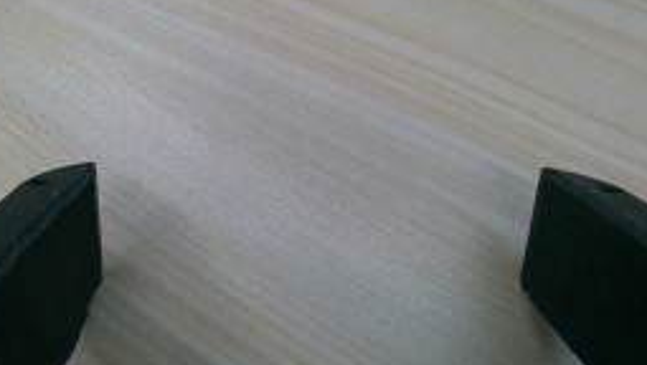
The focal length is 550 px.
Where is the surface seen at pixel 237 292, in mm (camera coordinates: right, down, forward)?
(-16, 21, 104)

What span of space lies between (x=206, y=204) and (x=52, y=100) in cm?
4.4

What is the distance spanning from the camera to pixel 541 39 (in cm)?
13.9

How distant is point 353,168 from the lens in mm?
118

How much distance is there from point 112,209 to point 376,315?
0.055 metres

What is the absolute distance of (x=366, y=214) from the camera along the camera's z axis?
0.373 ft

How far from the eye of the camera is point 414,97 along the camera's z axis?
128 millimetres

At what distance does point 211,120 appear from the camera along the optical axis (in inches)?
4.69

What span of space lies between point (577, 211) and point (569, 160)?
0.155 ft

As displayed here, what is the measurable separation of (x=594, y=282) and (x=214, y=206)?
6.7 cm

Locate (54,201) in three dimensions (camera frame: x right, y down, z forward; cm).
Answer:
(-3.7, 0.3, 7.2)

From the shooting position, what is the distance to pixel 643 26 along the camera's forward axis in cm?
14.4

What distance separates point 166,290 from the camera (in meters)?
0.102

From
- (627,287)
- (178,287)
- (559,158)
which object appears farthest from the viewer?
(559,158)

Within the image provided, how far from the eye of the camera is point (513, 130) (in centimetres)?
12.7

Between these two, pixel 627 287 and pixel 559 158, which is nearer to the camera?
pixel 627 287

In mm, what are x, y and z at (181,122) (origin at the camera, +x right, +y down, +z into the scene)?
(-31, -13, 118)

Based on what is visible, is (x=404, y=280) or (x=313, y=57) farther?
(x=313, y=57)

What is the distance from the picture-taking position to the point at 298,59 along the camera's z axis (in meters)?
0.129

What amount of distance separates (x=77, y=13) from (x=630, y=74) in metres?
0.133

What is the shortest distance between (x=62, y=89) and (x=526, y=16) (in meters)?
0.114

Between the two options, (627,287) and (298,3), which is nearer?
(627,287)

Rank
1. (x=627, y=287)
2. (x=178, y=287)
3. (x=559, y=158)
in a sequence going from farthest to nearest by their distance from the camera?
(x=559, y=158)
(x=178, y=287)
(x=627, y=287)
